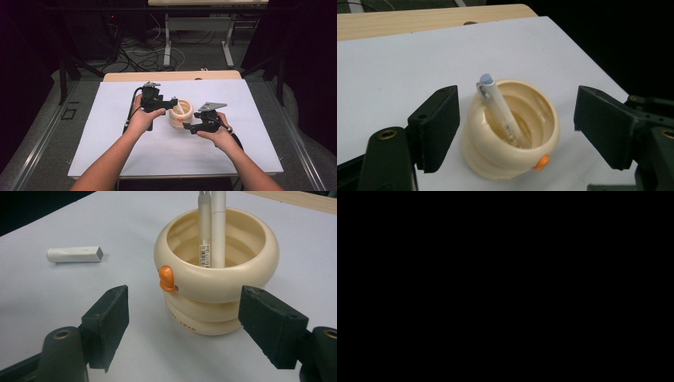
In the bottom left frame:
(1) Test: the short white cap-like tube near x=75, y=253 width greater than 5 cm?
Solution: nope
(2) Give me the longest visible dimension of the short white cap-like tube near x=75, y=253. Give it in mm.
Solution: 91
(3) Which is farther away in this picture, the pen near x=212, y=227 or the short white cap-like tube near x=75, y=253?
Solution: short white cap-like tube
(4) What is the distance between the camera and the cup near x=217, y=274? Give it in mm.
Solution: 115
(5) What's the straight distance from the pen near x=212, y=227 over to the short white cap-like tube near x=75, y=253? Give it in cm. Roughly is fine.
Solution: 22
